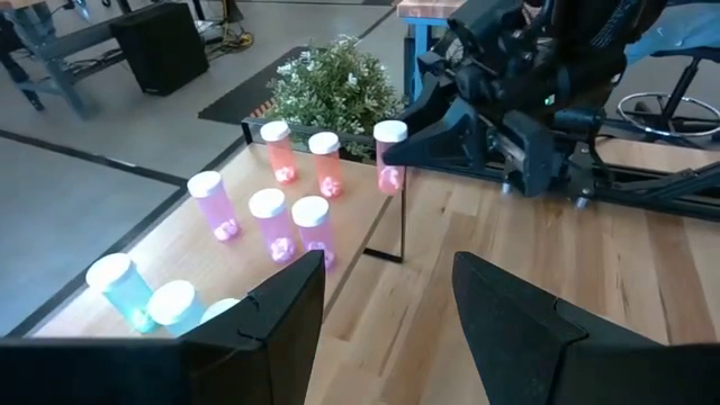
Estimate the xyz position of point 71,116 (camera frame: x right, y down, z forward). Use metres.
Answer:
(-2.257, -0.692, 2.794)

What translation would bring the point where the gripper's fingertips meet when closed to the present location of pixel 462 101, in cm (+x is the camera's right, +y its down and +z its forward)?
(6.7, -9.8, 16.7)

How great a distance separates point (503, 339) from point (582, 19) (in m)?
0.265

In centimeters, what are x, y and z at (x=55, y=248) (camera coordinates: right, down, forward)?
(-146.1, 20.2, 171.5)

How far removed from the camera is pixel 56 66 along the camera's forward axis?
2658 millimetres

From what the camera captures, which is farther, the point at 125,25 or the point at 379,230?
the point at 125,25

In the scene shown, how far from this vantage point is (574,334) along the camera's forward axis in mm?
60

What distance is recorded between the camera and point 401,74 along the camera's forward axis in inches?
112.38

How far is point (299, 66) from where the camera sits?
0.491m

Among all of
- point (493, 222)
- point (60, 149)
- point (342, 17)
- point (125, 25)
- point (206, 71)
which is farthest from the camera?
point (342, 17)

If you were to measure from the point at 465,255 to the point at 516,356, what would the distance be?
34mm

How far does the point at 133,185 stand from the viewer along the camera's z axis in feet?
6.736

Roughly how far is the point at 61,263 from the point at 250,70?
2189 mm

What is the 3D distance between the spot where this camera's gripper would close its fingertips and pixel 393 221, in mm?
435

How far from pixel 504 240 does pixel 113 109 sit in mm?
3276

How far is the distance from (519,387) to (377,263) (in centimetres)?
41.7

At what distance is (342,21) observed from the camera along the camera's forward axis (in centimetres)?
409.3

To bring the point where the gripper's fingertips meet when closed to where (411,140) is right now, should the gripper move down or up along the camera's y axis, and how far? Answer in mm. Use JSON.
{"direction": "up", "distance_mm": 69}

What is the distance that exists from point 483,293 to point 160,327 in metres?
0.265

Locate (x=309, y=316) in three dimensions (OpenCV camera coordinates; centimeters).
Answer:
(-1.2, 2.6, 8.4)

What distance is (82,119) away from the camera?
2.732 meters

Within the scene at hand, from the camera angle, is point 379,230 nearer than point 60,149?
Yes

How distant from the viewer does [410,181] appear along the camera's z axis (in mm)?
609

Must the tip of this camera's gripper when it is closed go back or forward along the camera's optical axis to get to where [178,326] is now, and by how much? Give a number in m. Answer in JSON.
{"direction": "forward", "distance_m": 0.102}

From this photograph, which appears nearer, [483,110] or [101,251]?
[483,110]

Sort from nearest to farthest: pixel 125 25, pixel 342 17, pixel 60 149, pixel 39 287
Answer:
1. pixel 39 287
2. pixel 60 149
3. pixel 125 25
4. pixel 342 17

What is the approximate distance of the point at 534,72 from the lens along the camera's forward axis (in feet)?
0.867
